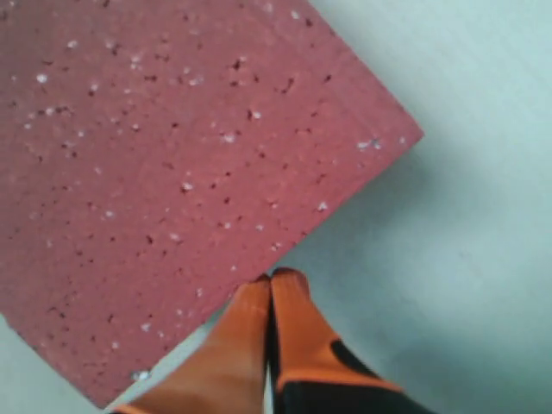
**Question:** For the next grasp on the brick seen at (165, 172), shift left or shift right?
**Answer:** Looks like left.

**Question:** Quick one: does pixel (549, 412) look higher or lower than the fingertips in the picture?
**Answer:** Pixel (549, 412) is lower in the picture.

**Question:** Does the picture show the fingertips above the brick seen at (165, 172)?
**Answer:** No.

